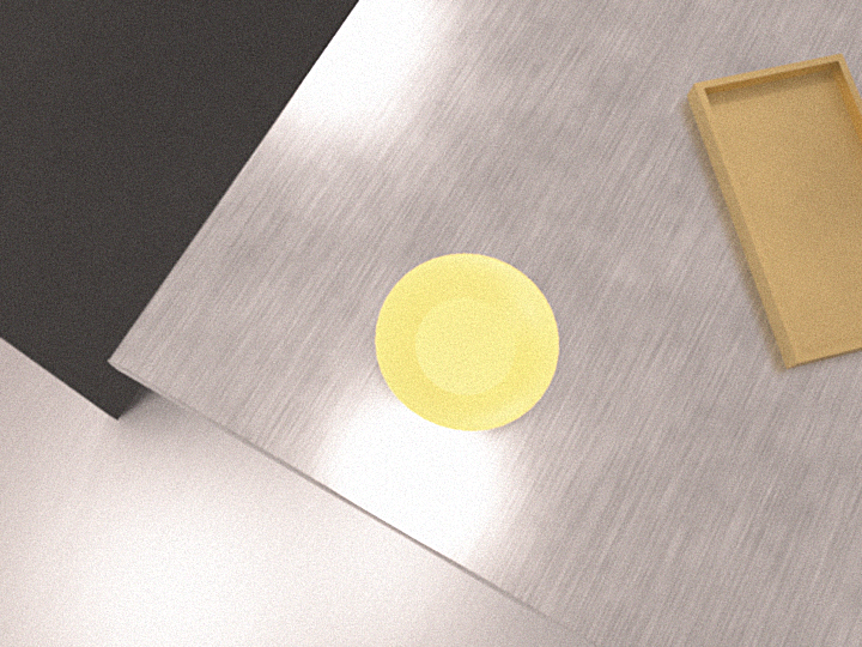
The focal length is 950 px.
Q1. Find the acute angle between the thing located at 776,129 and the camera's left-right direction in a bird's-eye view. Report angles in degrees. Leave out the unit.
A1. 76

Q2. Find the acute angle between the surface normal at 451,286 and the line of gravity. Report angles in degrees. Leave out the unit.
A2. 29

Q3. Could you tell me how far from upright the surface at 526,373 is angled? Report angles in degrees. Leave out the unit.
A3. 61

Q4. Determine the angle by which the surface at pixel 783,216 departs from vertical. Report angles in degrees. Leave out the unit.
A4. 90

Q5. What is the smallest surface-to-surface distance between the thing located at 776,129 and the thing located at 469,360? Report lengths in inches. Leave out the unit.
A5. 7.2

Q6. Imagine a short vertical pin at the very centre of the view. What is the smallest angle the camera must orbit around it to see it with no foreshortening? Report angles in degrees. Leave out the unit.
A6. 73

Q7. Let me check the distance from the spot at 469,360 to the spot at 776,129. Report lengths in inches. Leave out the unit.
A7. 13.8

